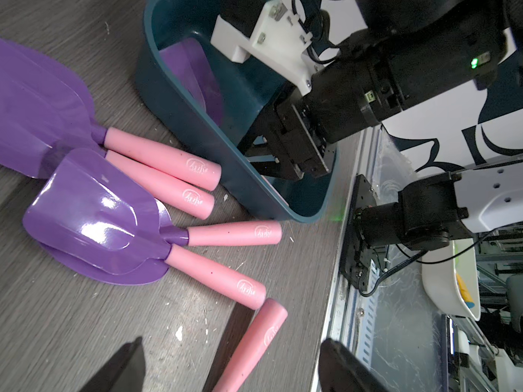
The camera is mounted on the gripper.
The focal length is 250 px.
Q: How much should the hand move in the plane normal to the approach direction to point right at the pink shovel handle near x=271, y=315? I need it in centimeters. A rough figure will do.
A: Right 4 cm and down 11 cm.
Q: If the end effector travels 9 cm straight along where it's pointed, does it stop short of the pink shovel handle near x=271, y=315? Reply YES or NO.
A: YES.
